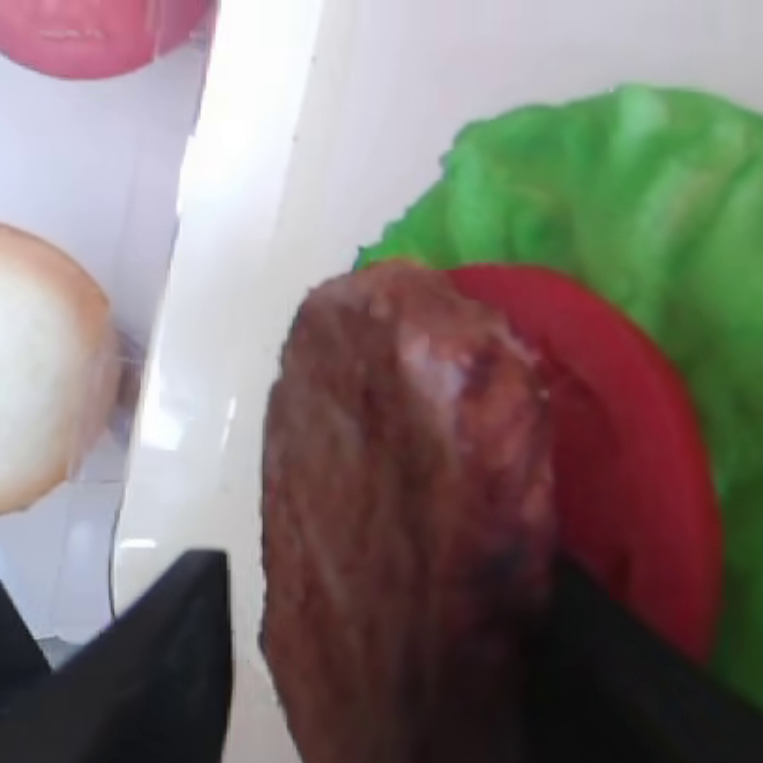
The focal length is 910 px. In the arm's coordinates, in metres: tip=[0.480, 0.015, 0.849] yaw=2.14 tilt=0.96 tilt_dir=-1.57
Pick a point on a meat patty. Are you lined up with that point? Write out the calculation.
Meat patty: at (409, 538)
Spot straight below the gripper: (373, 674)
Gap right in the picture: about 0.016 m
Gap up in the picture: about 0.019 m
Picture right, in the arm's axes = (cos(yaw), sin(yaw)) = (cos(2.14), sin(2.14)) = (-0.539, 0.842)
Picture up, in the arm's axes = (-sin(yaw), cos(yaw)) = (-0.842, -0.539)
Move = gap right * picture right + gap up * picture up = 0.016 * (-0.539, 0.842) + 0.019 * (-0.842, -0.539) = (-0.025, 0.003) m
Goal = tip + move = (0.480, 0.015) + (-0.025, 0.003) = (0.455, 0.018) m
Distance to move = sqrt((-0.025)^2 + 0.003^2) = 0.025 m
Lined up (within 0.02 m)? 0.025 >= 0.02, so no
